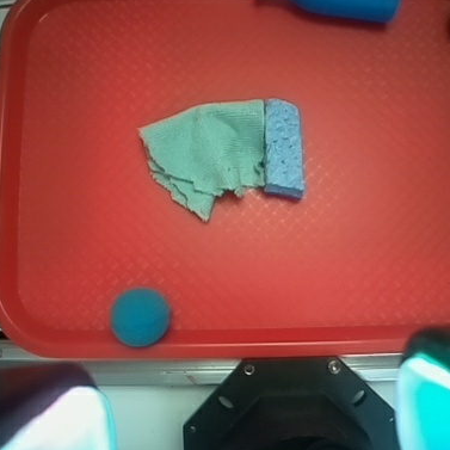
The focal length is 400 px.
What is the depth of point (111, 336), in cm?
29.2
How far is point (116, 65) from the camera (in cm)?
31.7
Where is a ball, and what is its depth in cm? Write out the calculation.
Pixel: (140, 318)
Endpoints: (110, 318), (170, 318)
Size in the image = 170 - 110 = 60 px
True size ≈ 4.2 cm
Distance from the camera = focal length * true size / size in the image = 400 * 4.2 / 60 = 28.0 cm
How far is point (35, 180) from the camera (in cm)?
31.0
